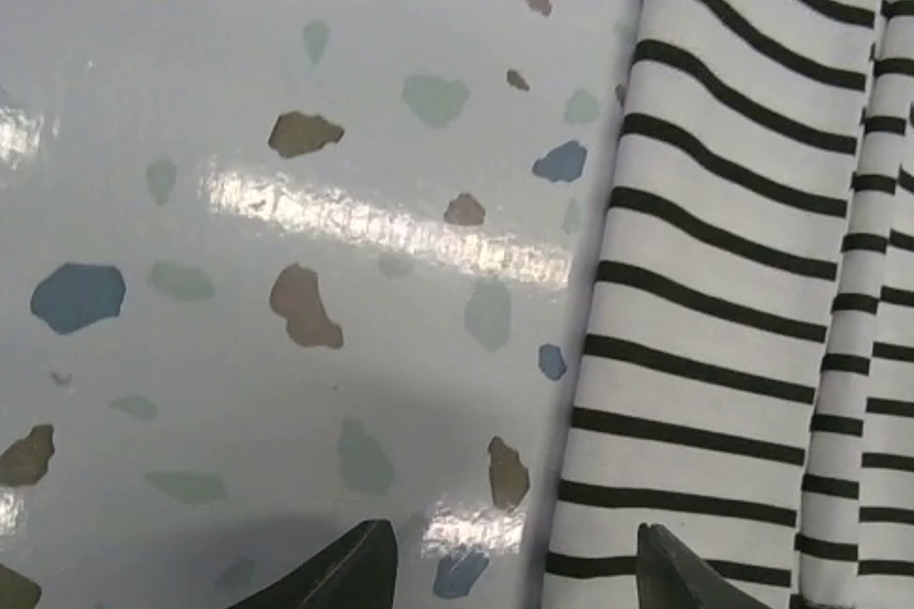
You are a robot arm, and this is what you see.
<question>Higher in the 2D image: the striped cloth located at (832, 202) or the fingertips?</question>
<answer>the striped cloth located at (832, 202)</answer>
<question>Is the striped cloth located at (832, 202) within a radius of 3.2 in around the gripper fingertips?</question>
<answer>no</answer>
